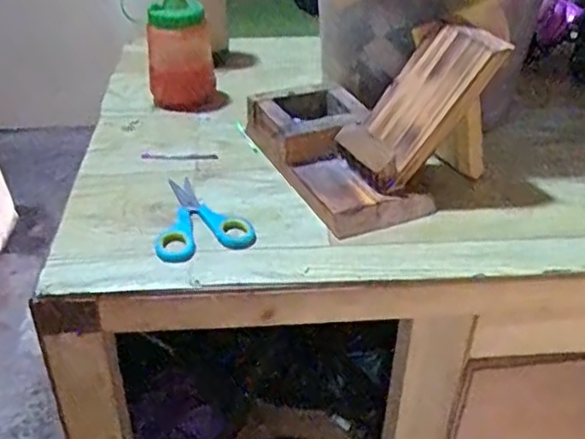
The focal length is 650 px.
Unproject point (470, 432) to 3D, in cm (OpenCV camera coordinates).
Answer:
(16.5, 19.7, 60.3)

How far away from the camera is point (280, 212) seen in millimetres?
571

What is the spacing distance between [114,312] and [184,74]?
0.360 meters

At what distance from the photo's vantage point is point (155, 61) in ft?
2.469

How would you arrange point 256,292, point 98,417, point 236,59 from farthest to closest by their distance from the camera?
point 236,59 → point 98,417 → point 256,292

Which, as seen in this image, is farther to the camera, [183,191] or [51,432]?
[51,432]

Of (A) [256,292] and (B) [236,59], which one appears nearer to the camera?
(A) [256,292]

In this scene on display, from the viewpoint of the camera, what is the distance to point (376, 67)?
67.4cm

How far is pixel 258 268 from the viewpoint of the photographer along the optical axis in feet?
1.650

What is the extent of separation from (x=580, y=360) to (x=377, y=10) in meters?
0.379

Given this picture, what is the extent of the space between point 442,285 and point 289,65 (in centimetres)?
46.5

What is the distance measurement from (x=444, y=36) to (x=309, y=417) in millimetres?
450

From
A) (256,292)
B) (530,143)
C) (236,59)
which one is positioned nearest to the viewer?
(256,292)

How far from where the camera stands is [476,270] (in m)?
0.505

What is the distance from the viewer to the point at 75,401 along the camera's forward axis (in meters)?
0.534

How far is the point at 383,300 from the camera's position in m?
0.509

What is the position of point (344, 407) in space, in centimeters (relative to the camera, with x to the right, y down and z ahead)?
(6.2, 22.3, 77.3)

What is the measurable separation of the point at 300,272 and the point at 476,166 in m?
0.216

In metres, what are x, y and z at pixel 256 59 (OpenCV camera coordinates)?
(-0.048, -0.215, 0.883)

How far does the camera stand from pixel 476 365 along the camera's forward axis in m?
0.554

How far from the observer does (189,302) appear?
0.489m

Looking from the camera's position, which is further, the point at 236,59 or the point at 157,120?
the point at 236,59

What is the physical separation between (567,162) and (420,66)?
213mm
